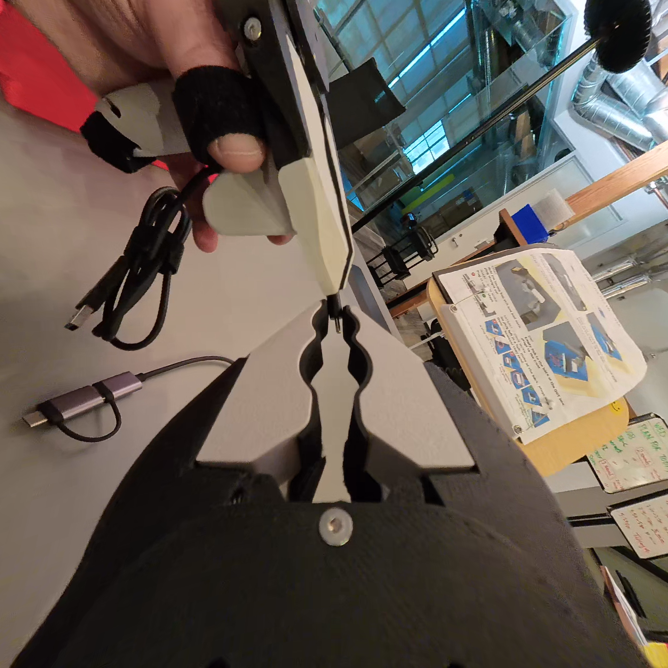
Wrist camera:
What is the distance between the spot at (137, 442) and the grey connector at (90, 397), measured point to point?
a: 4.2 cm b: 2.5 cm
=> a: 4.2 cm
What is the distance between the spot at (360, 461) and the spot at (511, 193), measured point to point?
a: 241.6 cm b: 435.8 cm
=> b: 435.8 cm
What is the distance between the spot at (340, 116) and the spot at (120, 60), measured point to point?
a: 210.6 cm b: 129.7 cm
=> b: 129.7 cm
